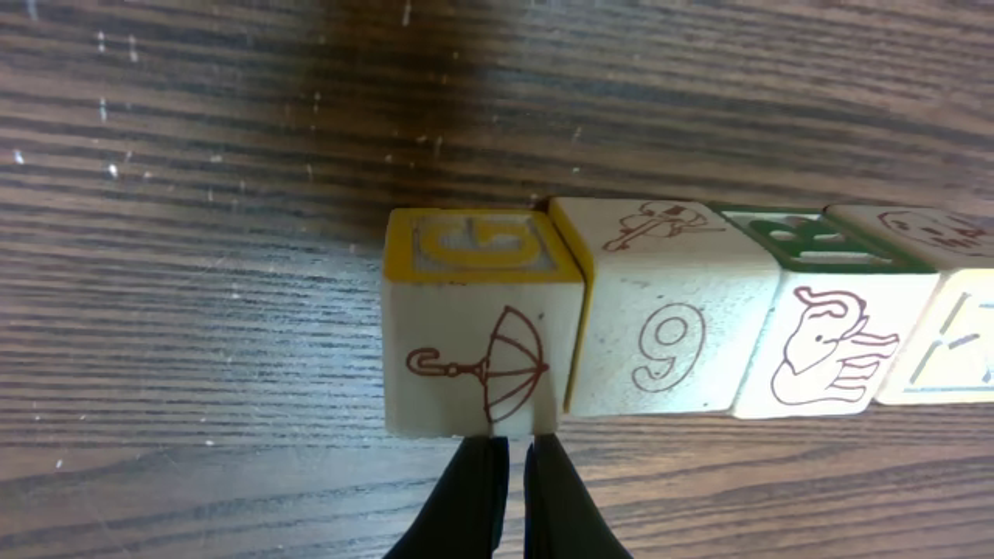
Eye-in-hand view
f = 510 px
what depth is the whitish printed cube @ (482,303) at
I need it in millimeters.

73 mm

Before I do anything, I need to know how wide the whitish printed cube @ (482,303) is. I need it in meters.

0.029 m

